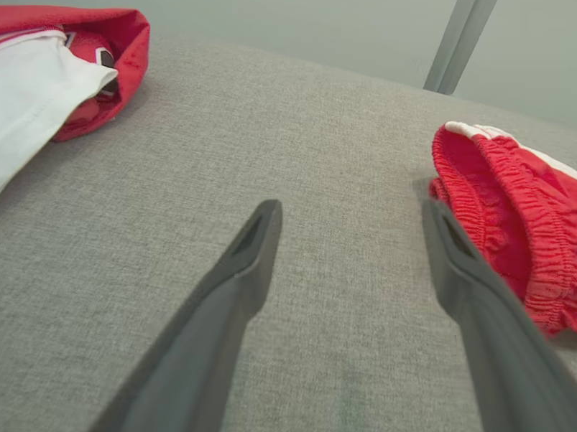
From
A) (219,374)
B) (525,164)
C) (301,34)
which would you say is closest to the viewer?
(219,374)

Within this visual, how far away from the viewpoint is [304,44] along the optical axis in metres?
0.67

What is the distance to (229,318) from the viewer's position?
0.07 metres

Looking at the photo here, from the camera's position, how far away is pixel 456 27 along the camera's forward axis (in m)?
0.59

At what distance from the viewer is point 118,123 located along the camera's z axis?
24.8cm

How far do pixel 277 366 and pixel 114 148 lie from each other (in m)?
0.17

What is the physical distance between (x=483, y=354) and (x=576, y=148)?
38.6 centimetres

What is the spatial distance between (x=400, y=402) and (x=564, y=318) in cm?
8.9

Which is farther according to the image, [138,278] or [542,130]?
[542,130]

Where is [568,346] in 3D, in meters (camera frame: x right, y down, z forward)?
(0.145, 0.069, 0.166)

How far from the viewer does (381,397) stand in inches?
5.85

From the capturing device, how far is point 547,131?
13.64 inches

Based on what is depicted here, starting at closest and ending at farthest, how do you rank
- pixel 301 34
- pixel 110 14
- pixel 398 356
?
pixel 398 356, pixel 110 14, pixel 301 34

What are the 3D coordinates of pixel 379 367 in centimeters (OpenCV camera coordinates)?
(4.1, 6.7, 15.6)

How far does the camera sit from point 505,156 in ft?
0.59

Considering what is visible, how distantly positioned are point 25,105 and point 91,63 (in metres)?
0.06

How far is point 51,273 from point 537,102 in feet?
2.74

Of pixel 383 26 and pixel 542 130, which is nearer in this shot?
pixel 542 130

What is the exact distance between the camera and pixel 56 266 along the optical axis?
17.6 cm

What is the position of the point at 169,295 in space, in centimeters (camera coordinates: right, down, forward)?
(-5.3, 3.6, 17.0)

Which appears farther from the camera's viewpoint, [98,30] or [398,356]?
[98,30]

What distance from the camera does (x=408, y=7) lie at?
58.5cm

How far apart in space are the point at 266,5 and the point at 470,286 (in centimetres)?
69.3
